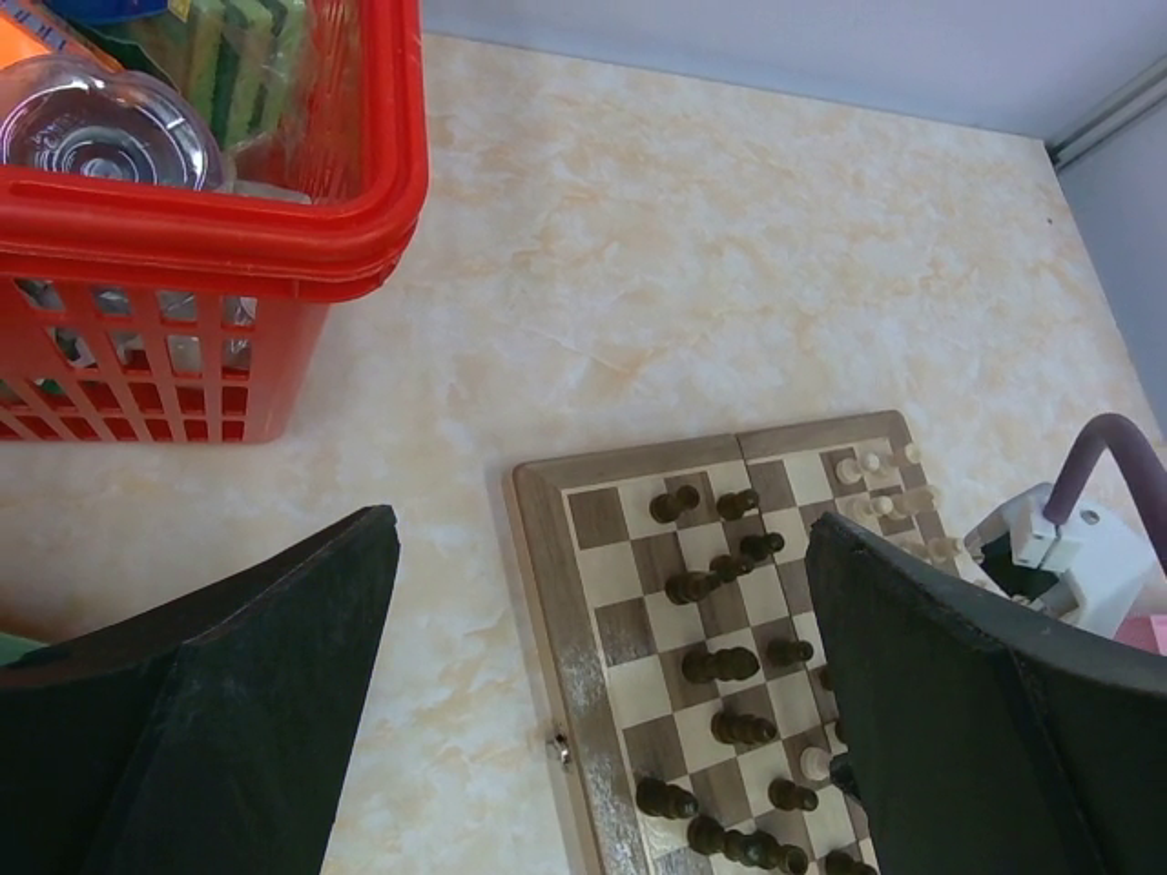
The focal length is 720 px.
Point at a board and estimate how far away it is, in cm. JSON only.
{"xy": [597, 556], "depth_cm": 38.1}
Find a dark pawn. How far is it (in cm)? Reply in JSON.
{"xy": [666, 509], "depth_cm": 39.4}
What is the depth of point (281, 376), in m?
0.25
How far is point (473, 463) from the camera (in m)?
0.40
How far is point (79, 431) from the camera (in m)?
0.30
